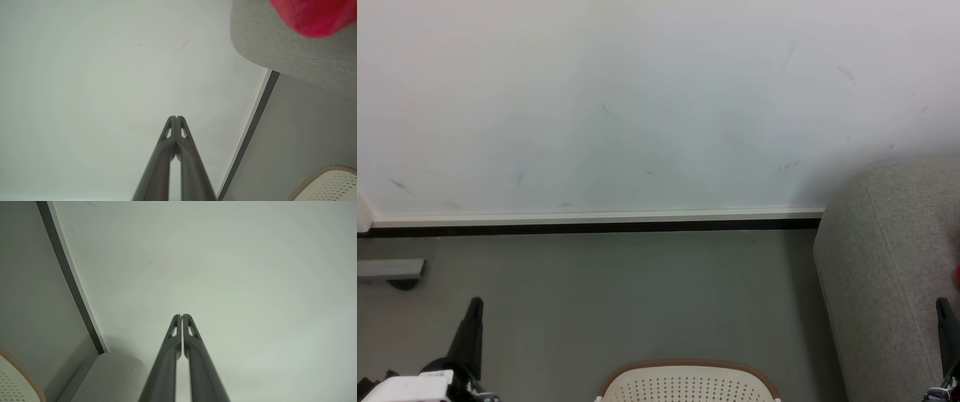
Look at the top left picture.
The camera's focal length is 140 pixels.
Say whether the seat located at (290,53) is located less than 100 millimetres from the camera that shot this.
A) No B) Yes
A) No
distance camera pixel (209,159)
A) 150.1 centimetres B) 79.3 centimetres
B) 79.3 centimetres
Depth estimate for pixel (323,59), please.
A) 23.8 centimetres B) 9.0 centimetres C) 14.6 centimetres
C) 14.6 centimetres
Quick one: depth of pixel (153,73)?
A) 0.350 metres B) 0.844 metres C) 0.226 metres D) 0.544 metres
D) 0.544 metres
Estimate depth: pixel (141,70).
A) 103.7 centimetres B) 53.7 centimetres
B) 53.7 centimetres
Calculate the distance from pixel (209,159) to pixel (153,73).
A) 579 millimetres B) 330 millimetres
A) 579 millimetres
